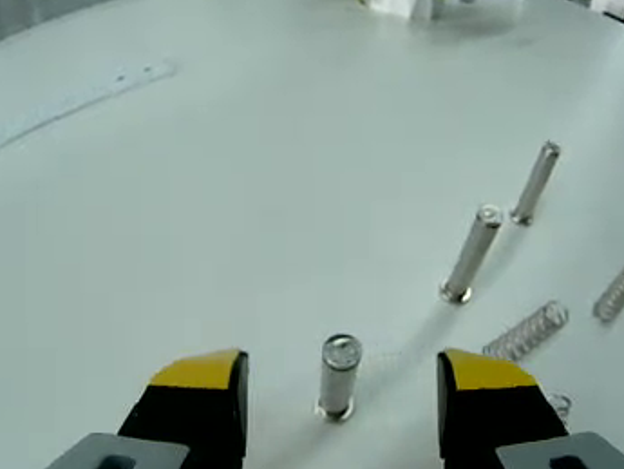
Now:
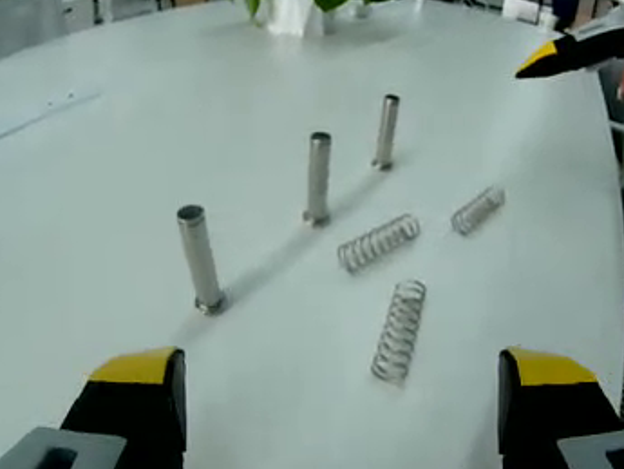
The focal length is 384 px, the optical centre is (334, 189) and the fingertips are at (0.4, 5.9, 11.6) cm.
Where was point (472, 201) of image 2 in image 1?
[615, 284]
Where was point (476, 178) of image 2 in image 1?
[611, 249]
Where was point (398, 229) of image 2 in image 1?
[544, 316]
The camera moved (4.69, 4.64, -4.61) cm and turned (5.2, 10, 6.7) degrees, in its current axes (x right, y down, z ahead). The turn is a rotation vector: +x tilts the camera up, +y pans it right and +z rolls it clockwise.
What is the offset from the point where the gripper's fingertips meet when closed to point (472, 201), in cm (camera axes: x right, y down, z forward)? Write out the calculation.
Match in image 1: (615, 284)
Lens distortion: too large to triangulate
Estimated depth ≈ 24.5 cm
Right of the camera ≈ 9.3 cm
Down from the camera ≈ 0.8 cm
From the fingertips = (right, down, depth) - fingertips = (9.3, 0.8, 24.5) - (0.4, 5.9, 11.6) = (8.9, -5.1, 12.9) cm
Between the fingers? no
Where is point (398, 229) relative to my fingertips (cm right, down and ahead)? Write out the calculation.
Match in image 1: (544, 316)
Lens distortion: too large to triangulate
Estimated depth ≈ 22.5 cm
Right of the camera = (x - centre x) * depth / focal length = (398 - 334) * 22.5 / 384 = 3.8 cm
Down from the camera = (y - centre y) * depth / focal length = (229 - 189) * 22.5 / 384 = 2.3 cm
From the fingertips = (right, down, depth) - fingertips = (3.8, 2.3, 22.5) - (0.4, 5.9, 11.6) = (3.4, -3.6, 10.9) cm
Between the fingers? no
